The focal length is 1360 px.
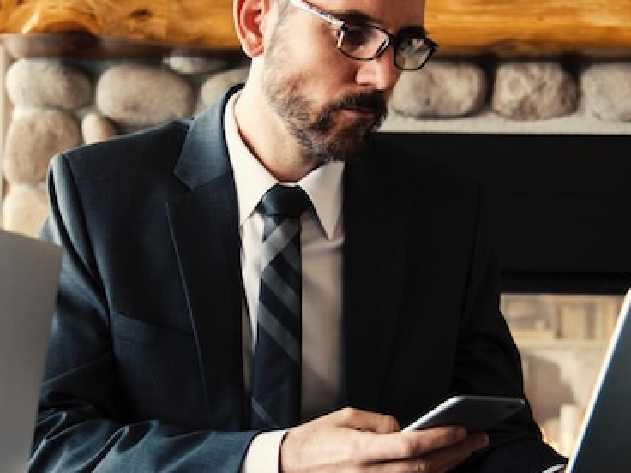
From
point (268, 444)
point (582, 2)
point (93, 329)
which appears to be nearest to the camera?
point (268, 444)

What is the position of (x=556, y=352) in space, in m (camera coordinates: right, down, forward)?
(0.51, 0.25, 2.86)

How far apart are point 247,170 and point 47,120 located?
1180 mm

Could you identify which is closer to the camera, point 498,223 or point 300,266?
point 300,266

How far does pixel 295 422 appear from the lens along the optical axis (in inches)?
63.7

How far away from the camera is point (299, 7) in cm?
178

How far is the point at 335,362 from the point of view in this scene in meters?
1.74

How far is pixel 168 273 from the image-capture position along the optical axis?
1.67 metres

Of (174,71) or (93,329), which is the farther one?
(174,71)

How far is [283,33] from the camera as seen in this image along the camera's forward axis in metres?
1.82

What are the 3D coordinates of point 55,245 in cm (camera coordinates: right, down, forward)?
(-18, 1, 94)

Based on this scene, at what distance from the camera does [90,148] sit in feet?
5.83

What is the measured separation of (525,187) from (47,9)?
1.01 m

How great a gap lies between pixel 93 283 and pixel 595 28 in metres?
1.33

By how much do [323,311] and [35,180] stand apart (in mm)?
1235

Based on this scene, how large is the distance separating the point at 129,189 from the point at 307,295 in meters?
0.27

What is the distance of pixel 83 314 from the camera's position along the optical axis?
64.2 inches

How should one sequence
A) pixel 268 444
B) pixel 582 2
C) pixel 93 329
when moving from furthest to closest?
1. pixel 582 2
2. pixel 93 329
3. pixel 268 444

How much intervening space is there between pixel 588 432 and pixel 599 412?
0.06ft

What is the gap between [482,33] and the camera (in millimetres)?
2636

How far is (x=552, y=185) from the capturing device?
8.93ft

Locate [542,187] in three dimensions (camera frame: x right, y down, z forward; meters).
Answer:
(0.46, -0.10, 2.73)
